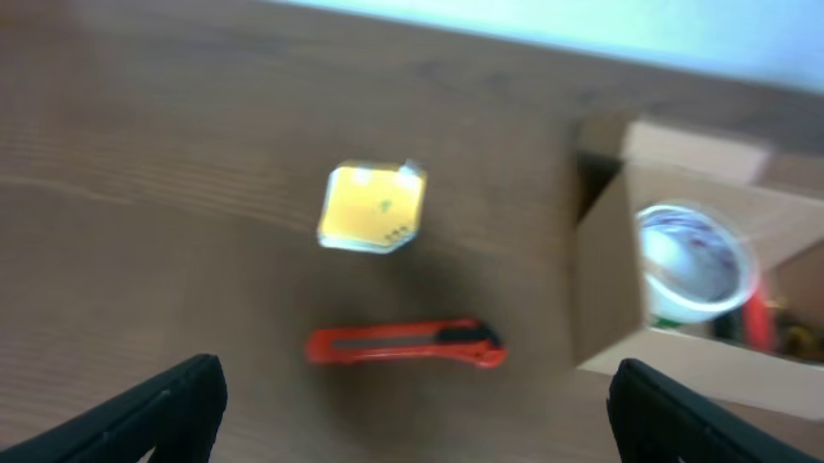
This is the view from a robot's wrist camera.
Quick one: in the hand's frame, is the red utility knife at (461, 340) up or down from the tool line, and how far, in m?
down: 0.141 m
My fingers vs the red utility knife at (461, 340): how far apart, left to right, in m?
right: 0.034 m
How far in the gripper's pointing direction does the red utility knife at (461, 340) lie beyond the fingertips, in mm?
178 mm
